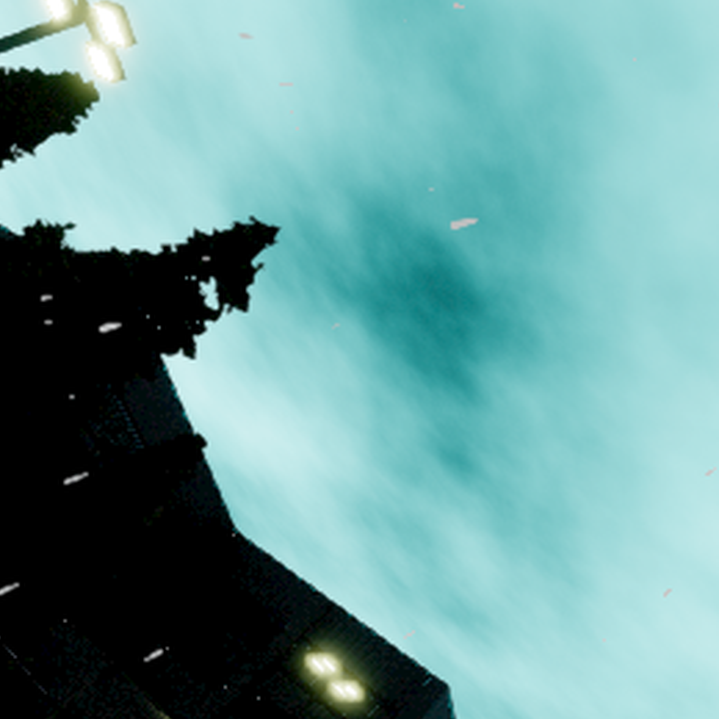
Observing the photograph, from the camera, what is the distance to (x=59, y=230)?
37426 mm

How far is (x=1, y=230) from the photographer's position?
4975 cm

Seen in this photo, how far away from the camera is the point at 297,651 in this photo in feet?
151

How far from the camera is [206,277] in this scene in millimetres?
26637

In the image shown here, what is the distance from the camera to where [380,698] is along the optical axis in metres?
42.9
